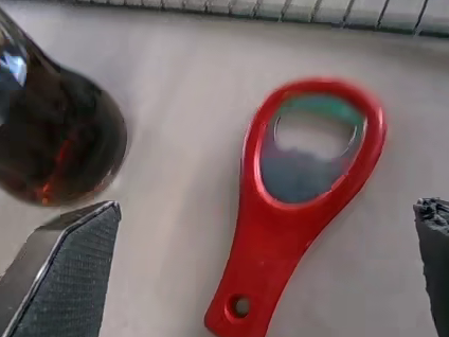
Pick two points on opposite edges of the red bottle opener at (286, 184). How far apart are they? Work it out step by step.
Real span ≈ 8.7 cm
Endpoints: (207, 308), (351, 84)
Apparent span = √((351 − 207)² + (308 − 84)²) = 266 px
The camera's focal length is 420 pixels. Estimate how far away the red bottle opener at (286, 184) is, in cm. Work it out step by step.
Distance = focal length × real span / apparent span = 420 × 8.7 / 266 = 13.7 cm
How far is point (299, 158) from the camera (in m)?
0.14
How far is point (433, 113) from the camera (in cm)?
12.8
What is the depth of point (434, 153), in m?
0.12
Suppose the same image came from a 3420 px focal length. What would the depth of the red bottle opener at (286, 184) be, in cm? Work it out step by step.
Distance = focal length × real span / apparent span = 3420 × 8.7 / 266 = 111.9 cm
